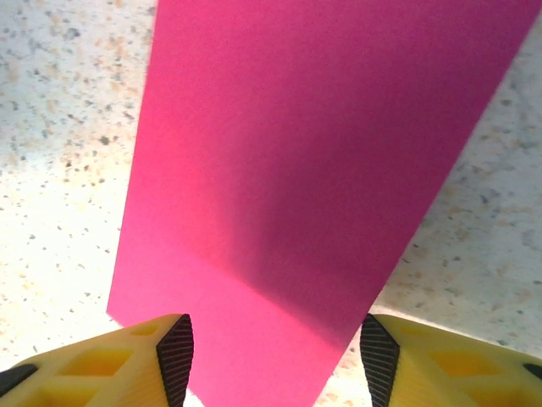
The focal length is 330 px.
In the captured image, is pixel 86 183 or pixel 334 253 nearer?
pixel 334 253

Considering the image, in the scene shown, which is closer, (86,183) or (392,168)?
(392,168)

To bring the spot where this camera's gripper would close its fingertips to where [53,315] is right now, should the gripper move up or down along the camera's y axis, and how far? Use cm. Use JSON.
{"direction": "down", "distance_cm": 2.0}

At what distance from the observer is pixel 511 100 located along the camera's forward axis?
0.253 feet

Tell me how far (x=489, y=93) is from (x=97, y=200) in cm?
13.5

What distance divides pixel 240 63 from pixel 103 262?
4.02 inches

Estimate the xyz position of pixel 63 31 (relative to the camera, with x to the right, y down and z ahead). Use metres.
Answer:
(-0.073, -0.061, 0.114)

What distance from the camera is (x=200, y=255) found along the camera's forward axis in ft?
0.399

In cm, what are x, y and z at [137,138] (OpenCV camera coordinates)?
(-4.8, -2.4, 11.7)

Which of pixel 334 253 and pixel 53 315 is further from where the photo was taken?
pixel 53 315

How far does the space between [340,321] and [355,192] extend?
0.044m

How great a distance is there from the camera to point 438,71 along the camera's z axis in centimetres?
8.0

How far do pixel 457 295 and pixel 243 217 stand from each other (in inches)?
2.70

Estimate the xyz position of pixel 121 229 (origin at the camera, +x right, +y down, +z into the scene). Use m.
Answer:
(-0.061, 0.009, 0.133)

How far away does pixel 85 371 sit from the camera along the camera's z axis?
0.222ft

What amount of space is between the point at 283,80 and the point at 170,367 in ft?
0.260

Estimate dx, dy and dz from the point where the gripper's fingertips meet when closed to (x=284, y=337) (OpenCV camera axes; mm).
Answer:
(3, 12, 25)

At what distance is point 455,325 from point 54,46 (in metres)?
0.163

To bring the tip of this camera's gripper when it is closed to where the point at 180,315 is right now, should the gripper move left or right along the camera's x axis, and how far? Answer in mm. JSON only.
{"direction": "left", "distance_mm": 25}

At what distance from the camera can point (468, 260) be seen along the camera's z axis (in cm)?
9.1

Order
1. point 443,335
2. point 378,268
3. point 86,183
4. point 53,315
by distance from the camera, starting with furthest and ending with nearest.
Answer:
point 53,315, point 86,183, point 378,268, point 443,335

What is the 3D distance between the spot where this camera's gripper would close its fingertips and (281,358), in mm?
35

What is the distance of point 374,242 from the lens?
0.317ft

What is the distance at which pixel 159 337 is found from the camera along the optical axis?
0.241 ft

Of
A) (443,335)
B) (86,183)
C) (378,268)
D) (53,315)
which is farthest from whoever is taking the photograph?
(53,315)

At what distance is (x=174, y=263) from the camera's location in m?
0.128

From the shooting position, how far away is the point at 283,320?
116 mm
